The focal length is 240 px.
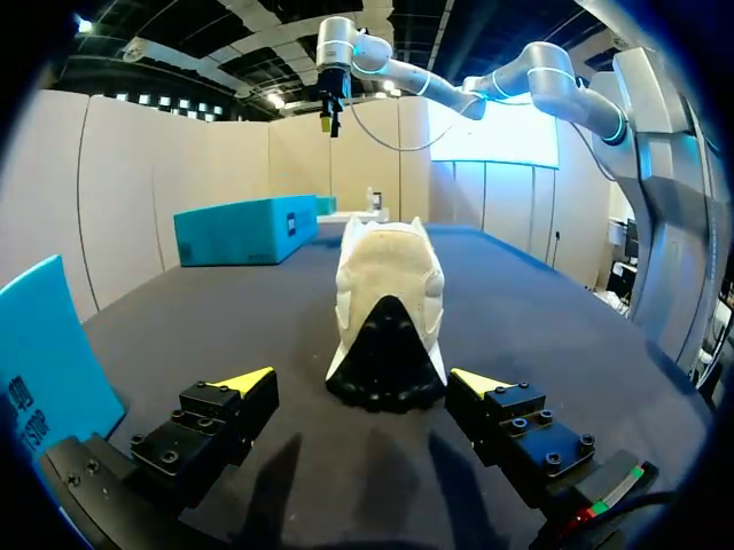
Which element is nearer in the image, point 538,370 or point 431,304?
point 431,304

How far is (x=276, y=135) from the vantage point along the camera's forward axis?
235.4 centimetres

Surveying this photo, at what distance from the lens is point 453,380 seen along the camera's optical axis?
0.10 metres

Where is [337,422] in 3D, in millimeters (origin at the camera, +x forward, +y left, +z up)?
(145, 18, -97)

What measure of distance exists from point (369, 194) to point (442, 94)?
4.898 feet

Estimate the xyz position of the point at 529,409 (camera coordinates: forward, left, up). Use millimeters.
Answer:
(61, -57, -45)

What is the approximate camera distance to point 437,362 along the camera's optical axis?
0.16 metres

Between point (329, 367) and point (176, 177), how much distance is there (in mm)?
2465

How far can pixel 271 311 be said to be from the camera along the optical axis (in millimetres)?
298

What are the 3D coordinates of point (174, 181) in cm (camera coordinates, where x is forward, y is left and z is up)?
(160.7, 177.0, 92.6)

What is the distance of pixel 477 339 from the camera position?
0.23 m

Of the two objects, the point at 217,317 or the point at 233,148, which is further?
the point at 233,148

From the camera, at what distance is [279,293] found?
1.148 feet

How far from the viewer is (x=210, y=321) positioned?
26.6 cm

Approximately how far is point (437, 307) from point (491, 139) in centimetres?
181.9

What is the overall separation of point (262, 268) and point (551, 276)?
1.991 feet

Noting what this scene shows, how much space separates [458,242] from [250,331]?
24.32 inches

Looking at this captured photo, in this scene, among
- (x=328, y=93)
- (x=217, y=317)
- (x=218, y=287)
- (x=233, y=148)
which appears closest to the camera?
(x=217, y=317)

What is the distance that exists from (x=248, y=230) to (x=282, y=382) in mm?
383

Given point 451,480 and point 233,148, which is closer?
point 451,480

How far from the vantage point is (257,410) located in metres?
0.08

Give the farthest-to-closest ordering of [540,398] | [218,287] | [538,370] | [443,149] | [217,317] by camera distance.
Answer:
[443,149]
[218,287]
[217,317]
[538,370]
[540,398]

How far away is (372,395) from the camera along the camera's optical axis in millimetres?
152
